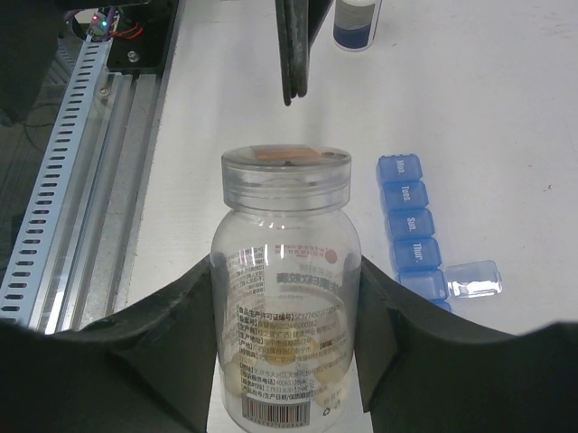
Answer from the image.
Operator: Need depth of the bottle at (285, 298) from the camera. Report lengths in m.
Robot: 0.099 meters
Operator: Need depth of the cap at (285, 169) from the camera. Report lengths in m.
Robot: 0.091 meters
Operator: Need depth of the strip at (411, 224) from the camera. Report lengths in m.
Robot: 0.316 meters
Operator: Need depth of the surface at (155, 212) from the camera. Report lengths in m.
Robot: 0.355 meters
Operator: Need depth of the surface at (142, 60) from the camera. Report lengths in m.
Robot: 0.426 meters
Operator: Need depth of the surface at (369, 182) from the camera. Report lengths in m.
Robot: 0.358 meters
